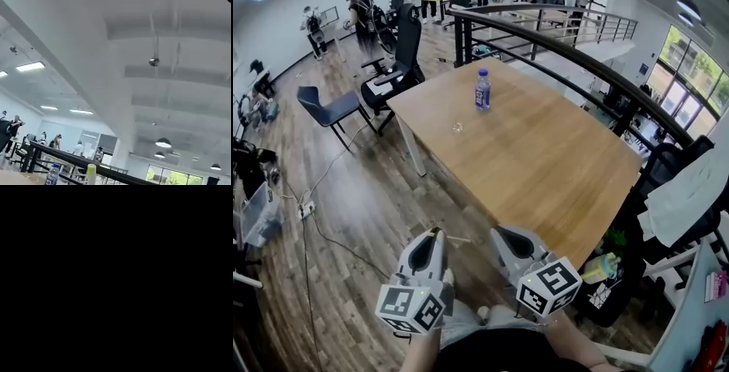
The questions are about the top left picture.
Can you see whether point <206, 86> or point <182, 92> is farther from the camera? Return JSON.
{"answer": "point <182, 92>"}
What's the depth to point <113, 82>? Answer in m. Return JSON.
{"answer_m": 3.74}
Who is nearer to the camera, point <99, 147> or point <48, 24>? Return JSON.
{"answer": "point <48, 24>"}
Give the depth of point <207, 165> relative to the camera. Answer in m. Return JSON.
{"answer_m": 5.48}
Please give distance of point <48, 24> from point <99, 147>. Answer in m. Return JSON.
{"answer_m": 5.00}
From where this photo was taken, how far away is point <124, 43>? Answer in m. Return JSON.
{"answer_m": 3.49}
